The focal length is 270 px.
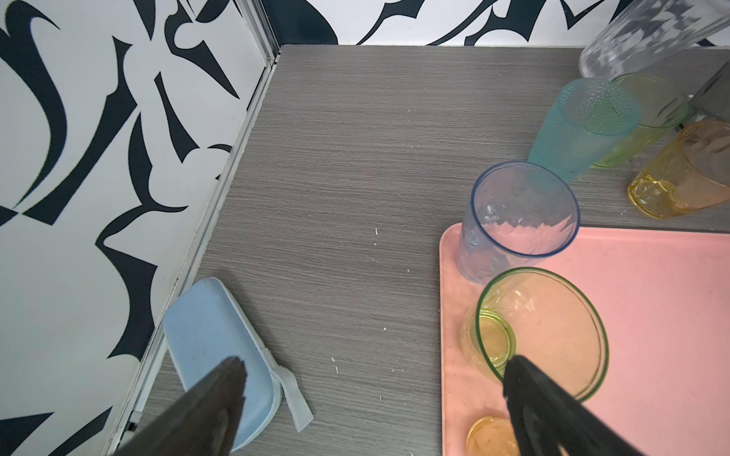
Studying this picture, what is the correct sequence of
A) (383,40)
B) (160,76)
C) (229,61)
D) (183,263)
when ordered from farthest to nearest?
(383,40) > (229,61) > (183,263) > (160,76)

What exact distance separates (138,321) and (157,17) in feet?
1.299

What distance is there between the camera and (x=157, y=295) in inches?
16.38

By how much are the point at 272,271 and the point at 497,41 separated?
1.883 feet

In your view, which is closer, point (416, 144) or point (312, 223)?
point (312, 223)

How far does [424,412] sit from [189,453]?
0.277m

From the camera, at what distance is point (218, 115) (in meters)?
0.498

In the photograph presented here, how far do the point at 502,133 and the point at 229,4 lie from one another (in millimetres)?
536

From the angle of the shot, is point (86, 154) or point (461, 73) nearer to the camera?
point (86, 154)

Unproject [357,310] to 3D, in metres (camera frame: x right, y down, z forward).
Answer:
(-0.008, 0.095, 0.343)

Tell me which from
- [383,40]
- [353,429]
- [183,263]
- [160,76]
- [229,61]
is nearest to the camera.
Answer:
[353,429]

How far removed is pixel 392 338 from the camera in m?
0.326

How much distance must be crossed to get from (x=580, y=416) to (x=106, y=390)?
505 millimetres

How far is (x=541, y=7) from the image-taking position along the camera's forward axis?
459mm

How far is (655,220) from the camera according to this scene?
0.339m

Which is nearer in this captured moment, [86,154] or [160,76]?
[86,154]

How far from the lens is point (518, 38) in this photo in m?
0.503

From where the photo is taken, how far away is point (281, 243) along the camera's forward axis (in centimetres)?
39.0

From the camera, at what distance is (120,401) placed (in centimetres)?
37.8

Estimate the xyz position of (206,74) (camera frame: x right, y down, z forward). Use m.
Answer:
(-0.270, -0.247, 0.461)

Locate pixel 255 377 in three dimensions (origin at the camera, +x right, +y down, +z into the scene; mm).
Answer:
(-115, 146, 294)

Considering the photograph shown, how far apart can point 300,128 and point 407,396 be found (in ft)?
1.336

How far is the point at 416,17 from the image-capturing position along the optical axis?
1.663 ft
